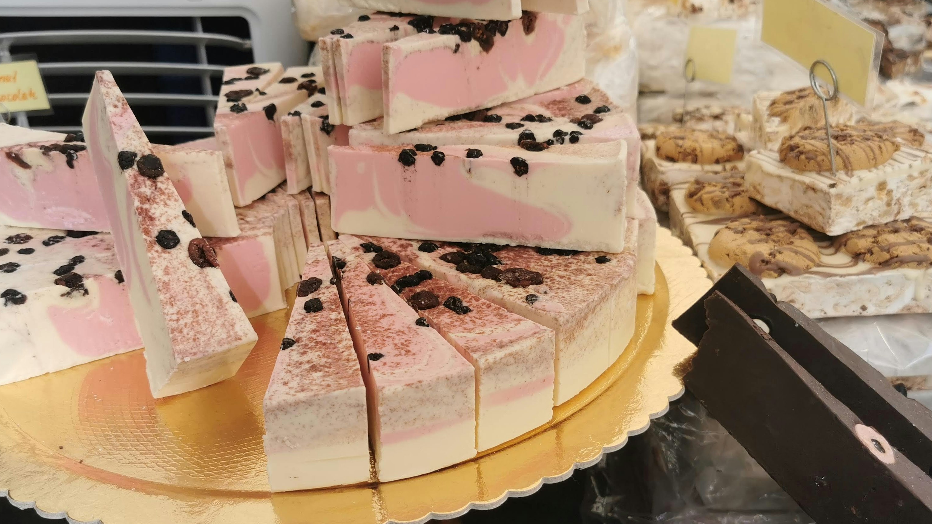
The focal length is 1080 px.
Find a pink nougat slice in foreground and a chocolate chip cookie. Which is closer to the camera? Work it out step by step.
Pink nougat slice in foreground: at (163, 257), depth ≈ 49.3 cm
Chocolate chip cookie: at (898, 244), depth ≈ 59.9 cm
Compare the depths: 49.3 < 59.9
Closer to the camera: pink nougat slice in foreground
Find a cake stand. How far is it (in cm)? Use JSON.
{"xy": [227, 483], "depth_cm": 47.2}
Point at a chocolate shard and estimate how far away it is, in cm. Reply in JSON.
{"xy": [850, 384], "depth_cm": 46.8}
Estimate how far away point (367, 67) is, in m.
0.562
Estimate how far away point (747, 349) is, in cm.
47.3
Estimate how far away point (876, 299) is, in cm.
60.0
